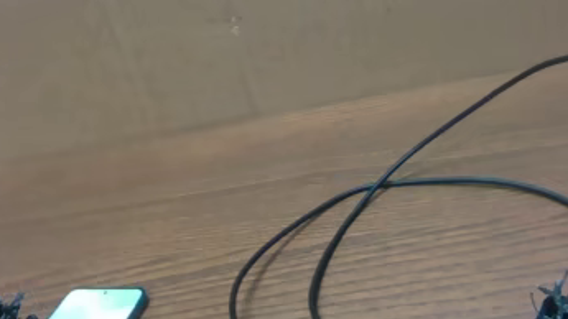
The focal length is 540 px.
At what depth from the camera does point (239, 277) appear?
387 mm

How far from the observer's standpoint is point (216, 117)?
676 mm

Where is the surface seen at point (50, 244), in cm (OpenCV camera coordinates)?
(-23.4, 8.4, 53.5)

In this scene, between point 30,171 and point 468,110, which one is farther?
point 30,171

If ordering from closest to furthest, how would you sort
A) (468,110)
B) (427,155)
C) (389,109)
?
(427,155)
(468,110)
(389,109)

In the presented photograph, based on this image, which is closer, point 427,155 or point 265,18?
point 427,155

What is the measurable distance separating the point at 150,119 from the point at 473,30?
40.7cm

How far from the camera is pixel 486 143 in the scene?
18.76 inches

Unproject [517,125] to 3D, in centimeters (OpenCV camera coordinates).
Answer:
(21.3, -3.1, 48.9)

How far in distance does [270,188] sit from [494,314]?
24.5 centimetres

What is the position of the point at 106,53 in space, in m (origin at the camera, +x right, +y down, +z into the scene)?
(-0.222, -0.133, 0.656)

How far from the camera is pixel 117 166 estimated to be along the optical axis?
65.7 centimetres

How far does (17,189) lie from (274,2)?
1.333 feet

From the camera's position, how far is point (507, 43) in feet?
1.89

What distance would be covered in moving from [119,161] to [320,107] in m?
0.26

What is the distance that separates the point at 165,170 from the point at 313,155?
178mm

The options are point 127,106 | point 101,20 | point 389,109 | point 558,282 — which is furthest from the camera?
point 127,106

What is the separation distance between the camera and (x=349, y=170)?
0.50m

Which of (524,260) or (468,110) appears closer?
(524,260)

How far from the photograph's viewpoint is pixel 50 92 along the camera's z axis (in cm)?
69.7

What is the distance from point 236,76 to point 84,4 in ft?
0.67

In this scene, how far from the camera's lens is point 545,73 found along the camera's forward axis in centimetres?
55.8

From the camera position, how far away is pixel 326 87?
634 millimetres
